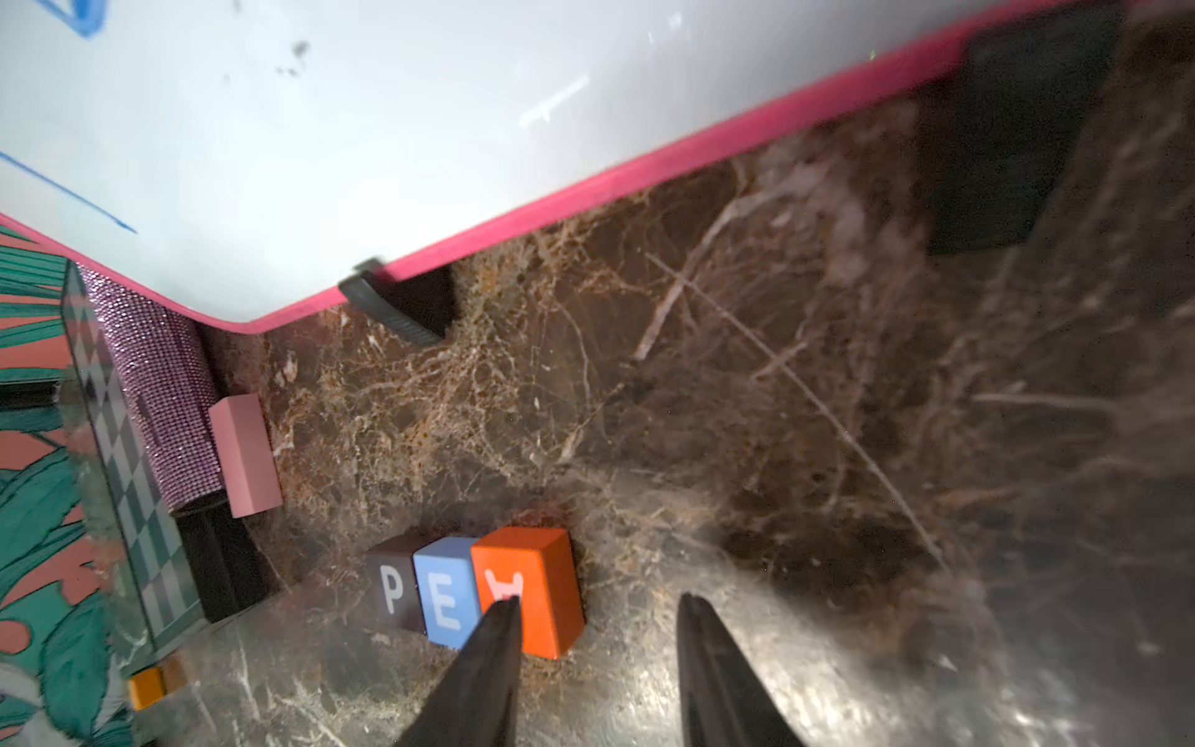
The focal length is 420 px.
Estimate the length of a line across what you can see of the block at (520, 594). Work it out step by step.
Physical size ~ 3.2 cm
Opposite edges: (480, 602), (577, 584)
Size in the image = sqrt((577 - 480)**2 + (602 - 584)**2) = 99 px
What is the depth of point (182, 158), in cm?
9.8
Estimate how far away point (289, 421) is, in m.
0.22
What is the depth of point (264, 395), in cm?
23.1
